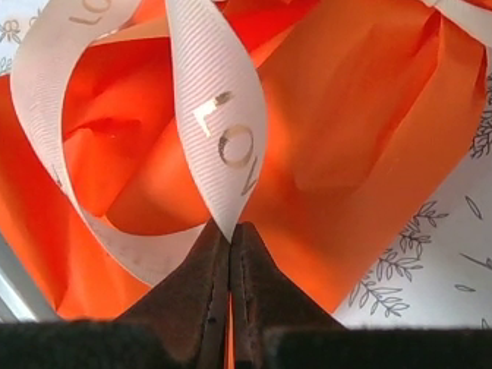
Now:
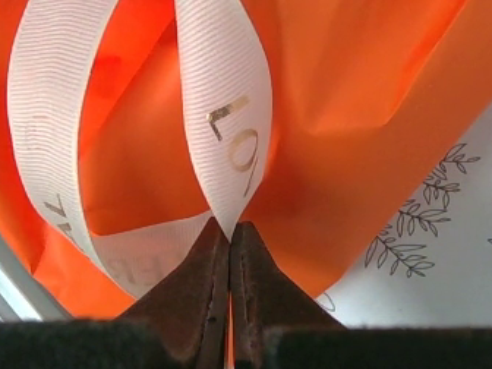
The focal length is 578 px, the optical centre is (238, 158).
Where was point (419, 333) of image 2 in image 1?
on the gripper
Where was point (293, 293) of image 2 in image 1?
on the gripper
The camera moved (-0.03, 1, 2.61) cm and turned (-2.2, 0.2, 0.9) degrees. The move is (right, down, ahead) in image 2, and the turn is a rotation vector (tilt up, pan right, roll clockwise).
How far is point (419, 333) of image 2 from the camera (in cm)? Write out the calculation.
Same point in image 1: it moves with the camera, so can't triangulate
Estimated depth ≈ 3.5 cm
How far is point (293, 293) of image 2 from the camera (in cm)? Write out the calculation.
Same point in image 1: it moves with the camera, so can't triangulate
Estimated depth ≈ 9.4 cm
